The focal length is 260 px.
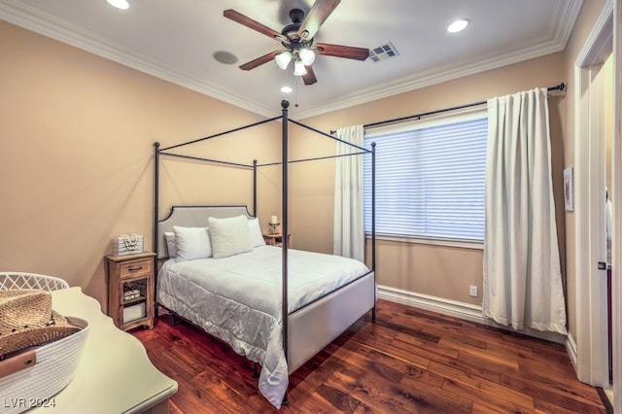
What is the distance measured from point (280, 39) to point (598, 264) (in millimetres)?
2873

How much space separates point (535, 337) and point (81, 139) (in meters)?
4.77

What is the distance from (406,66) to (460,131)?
975 millimetres

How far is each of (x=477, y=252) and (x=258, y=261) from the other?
7.94ft

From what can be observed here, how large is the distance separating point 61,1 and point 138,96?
93 centimetres

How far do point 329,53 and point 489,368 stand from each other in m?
2.90

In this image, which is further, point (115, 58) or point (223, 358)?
point (115, 58)

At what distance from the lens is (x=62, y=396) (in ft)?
2.24

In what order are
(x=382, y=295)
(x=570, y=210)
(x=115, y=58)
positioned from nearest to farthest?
(x=570, y=210), (x=115, y=58), (x=382, y=295)

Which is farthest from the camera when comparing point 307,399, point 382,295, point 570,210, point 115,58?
point 382,295

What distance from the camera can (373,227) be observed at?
10.1 ft

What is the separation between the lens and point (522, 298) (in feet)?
8.34

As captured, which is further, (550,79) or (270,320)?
(550,79)

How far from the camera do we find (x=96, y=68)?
260 centimetres

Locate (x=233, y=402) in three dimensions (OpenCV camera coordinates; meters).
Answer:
(-0.51, 1.30, 1.75)

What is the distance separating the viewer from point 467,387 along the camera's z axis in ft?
6.20

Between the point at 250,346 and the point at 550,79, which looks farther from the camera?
the point at 550,79

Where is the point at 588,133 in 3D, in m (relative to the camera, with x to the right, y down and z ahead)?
(2.04, -0.54, 1.93)

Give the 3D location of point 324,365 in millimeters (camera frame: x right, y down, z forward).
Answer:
(107, 1296, 2146)

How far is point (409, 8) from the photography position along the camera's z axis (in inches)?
84.8

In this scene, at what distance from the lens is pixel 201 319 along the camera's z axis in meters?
2.34

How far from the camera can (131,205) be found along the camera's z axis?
9.44ft

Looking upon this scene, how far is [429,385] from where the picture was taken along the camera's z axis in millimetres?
1914
